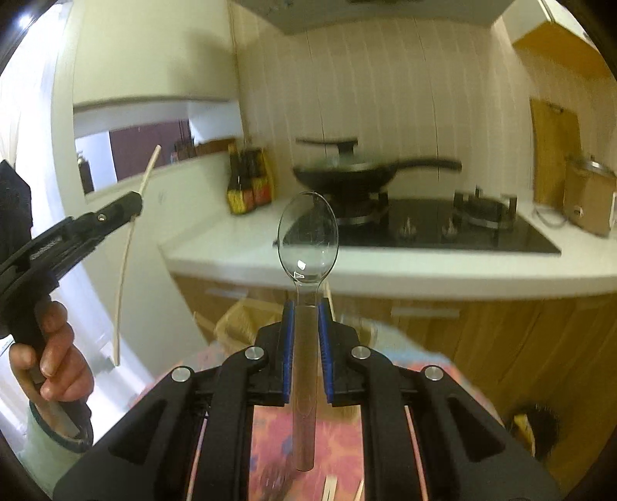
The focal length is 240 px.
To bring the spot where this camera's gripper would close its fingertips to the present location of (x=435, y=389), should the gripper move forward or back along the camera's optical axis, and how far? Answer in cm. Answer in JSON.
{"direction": "back", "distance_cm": 7.2}

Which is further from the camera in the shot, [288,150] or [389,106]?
[288,150]

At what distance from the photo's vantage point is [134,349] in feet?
1.65

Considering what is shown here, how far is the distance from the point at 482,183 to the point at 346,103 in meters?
0.64

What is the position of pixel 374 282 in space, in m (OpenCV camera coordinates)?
(0.122, 0.057, 0.418)

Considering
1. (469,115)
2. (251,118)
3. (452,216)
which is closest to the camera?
(452,216)

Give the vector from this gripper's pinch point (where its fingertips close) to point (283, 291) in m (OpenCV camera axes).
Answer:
(-0.054, 0.053, 0.392)

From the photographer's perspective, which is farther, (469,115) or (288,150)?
(288,150)

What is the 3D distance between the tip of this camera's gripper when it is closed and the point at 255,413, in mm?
283

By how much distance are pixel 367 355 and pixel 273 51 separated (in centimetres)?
115.3

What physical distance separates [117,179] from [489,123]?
2491mm

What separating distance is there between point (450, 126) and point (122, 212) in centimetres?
98.8

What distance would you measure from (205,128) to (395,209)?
39.01 inches

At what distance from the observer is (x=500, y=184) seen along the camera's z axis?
697mm

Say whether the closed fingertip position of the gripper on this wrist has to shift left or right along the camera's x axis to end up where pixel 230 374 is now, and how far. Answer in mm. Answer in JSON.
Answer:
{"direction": "left", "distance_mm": 26}

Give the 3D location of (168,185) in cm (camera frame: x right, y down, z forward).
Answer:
(-43.4, -20.5, 63.1)

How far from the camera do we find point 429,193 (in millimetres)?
842

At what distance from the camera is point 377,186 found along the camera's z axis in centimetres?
58.6

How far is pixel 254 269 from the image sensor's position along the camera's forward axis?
50.3cm

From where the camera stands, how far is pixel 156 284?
0.60 meters

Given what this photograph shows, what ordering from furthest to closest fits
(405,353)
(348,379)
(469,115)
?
(469,115) → (405,353) → (348,379)

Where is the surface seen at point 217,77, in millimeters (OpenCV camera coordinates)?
(-376, -726, 742)

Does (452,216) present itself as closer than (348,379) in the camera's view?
No

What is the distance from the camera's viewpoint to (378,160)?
1.777 ft

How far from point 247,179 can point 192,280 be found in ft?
1.46

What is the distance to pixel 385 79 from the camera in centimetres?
69.5

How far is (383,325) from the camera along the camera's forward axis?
45.6cm
